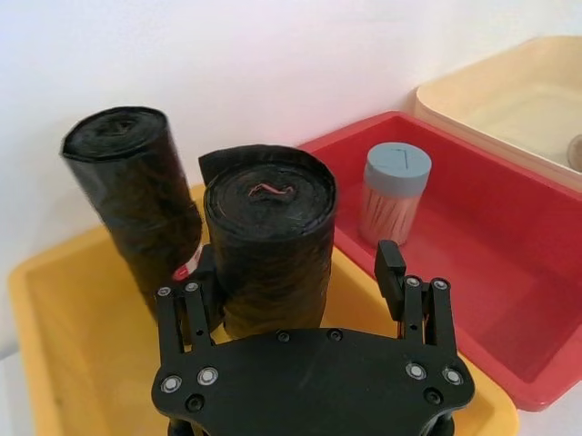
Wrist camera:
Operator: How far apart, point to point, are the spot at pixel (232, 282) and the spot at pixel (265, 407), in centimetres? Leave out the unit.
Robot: 5.8
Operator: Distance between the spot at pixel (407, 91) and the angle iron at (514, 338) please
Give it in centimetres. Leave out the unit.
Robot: not in this picture
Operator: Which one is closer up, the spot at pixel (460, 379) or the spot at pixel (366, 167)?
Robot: spot at pixel (460, 379)
